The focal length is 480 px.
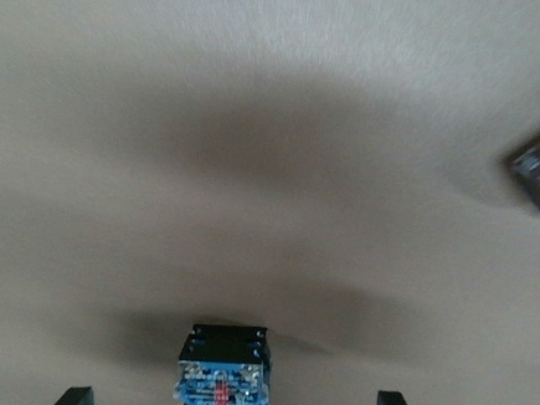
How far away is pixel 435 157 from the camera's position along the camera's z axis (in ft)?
0.594

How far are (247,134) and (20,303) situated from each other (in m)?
0.125

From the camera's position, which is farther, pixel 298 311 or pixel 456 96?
pixel 298 311

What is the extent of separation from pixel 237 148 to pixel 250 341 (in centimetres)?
7.8

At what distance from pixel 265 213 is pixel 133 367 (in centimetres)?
9.5

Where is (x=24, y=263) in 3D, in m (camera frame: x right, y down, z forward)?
(-0.104, 0.026, 0.202)

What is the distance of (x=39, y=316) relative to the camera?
0.209 meters

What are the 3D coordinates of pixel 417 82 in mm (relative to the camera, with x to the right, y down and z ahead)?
(53, -43, 175)

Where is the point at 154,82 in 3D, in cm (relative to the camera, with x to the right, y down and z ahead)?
(-4.3, -4.4, 18.0)

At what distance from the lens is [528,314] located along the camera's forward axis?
19.5cm

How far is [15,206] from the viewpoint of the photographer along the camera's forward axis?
196 mm

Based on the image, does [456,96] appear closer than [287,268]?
Yes

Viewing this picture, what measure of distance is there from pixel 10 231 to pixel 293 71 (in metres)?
0.133

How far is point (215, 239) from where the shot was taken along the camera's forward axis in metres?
0.195

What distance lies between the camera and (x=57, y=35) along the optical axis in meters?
0.178

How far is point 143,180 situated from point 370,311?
0.107 m

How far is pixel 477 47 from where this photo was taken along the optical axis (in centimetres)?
17.0

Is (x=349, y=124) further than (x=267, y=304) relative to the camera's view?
No

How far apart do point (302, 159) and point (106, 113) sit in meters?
0.077

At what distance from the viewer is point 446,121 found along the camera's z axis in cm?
17.7

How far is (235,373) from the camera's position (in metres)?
0.181
